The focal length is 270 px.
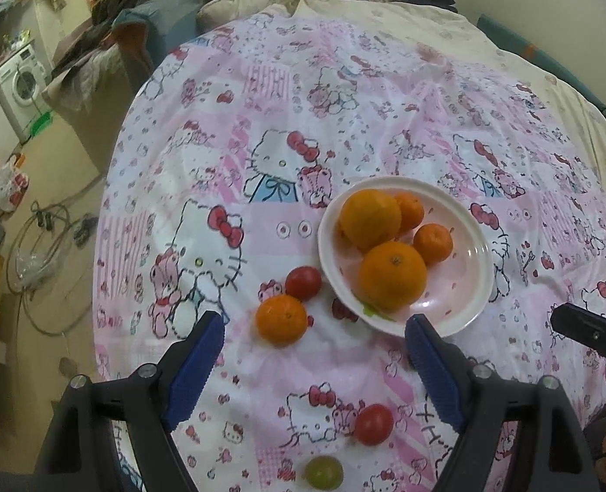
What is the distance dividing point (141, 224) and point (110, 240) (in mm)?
52

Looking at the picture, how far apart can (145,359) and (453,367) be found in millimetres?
232

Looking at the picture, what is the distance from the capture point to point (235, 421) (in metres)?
0.17

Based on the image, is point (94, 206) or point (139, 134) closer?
point (139, 134)

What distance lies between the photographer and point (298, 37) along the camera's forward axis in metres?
0.48

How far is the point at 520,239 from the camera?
292 millimetres

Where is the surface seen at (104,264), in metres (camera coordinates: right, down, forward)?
(-0.238, 0.022, 0.257)

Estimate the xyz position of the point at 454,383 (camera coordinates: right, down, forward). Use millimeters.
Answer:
(45, 42, 63)

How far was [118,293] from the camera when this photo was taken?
247mm

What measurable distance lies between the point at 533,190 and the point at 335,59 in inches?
17.31

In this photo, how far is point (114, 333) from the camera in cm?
22.8

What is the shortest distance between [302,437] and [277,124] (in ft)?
1.24

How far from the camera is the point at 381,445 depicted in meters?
0.18

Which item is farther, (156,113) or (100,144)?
(100,144)

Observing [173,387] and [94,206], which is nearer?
[173,387]

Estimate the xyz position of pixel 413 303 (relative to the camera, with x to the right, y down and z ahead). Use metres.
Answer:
(0.111, 0.058, 0.250)

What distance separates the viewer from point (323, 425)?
187 millimetres

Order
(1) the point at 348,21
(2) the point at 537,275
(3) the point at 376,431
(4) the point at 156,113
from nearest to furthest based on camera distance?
(3) the point at 376,431
(2) the point at 537,275
(4) the point at 156,113
(1) the point at 348,21

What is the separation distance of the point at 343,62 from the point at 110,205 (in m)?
0.50

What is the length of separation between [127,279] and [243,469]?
22.2 cm

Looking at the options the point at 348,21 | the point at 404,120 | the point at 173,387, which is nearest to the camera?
the point at 173,387

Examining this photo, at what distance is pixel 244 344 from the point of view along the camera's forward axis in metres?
0.21

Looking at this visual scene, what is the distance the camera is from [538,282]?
0.27 meters
